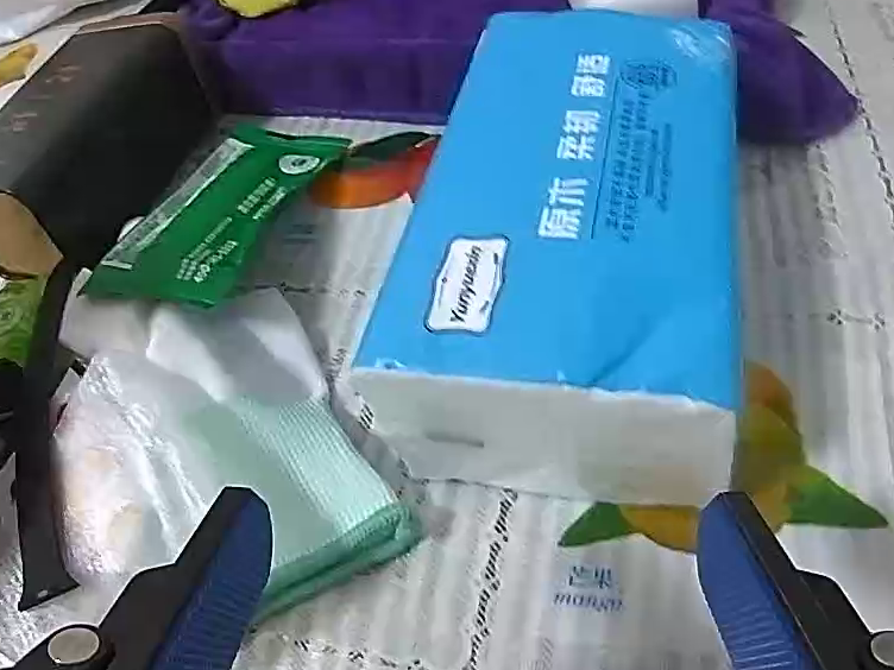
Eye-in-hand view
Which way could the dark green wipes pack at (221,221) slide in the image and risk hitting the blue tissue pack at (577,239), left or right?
Right.
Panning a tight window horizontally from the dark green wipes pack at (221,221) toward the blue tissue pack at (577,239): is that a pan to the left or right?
Right.
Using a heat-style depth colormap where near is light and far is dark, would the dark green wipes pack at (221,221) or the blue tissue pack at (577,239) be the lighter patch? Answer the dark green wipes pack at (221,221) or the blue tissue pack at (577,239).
The blue tissue pack.
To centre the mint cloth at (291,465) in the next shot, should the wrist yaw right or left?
Left.
